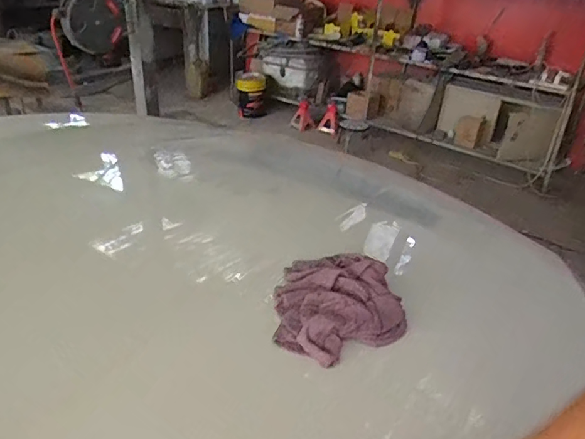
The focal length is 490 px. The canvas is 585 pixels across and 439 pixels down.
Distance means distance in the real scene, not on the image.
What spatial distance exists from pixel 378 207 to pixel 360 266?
1.858ft

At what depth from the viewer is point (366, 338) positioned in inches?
22.96

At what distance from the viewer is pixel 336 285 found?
2.074ft

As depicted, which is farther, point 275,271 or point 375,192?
point 275,271

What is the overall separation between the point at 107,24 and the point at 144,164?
167.0 centimetres

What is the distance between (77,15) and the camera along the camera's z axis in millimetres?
2474

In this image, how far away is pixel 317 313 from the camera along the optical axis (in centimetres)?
60.4

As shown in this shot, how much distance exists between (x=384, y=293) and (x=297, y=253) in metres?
0.730

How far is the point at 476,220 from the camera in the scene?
44.04 inches

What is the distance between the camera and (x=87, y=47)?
2575 millimetres

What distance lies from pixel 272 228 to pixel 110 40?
1907 mm

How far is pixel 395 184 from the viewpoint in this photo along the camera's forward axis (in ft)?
3.823

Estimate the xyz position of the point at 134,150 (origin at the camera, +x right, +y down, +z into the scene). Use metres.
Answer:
(-0.429, -0.187, 1.334)

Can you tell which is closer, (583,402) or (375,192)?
(583,402)

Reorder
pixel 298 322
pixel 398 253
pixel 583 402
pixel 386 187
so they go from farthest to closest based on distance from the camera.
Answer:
pixel 398 253, pixel 386 187, pixel 298 322, pixel 583 402

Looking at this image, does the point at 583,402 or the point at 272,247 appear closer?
the point at 583,402

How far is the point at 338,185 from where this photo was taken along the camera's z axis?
1215 mm

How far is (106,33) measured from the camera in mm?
2641

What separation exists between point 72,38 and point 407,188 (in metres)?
2.118

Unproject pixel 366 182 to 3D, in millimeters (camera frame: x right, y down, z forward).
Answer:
(181, -91, 1195)

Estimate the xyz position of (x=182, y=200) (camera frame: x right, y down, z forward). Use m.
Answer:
(-0.308, -0.054, 1.372)

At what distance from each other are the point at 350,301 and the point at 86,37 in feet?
8.221

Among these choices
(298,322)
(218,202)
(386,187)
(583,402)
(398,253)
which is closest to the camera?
(583,402)
